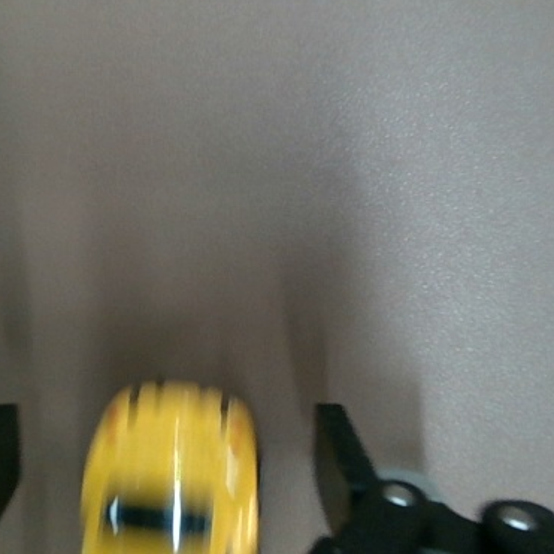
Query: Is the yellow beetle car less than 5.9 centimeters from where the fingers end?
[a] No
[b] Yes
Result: [b]
